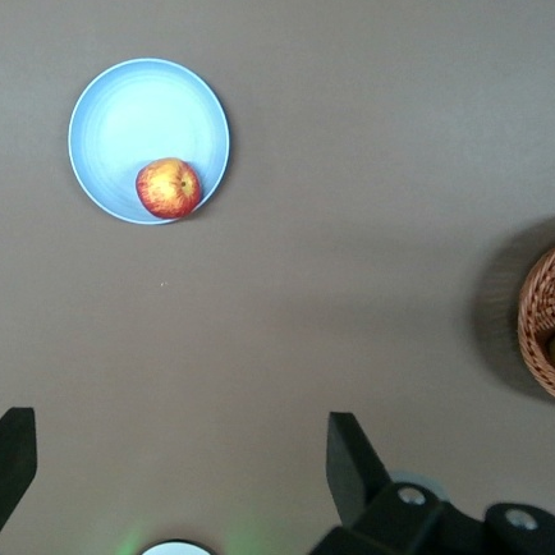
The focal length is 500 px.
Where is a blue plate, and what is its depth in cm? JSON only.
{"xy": [148, 110], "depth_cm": 61.8}
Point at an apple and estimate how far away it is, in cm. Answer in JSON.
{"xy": [168, 187], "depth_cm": 58.0}
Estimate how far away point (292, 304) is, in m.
0.658
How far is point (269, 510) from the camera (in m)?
0.714
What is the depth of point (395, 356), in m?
0.663
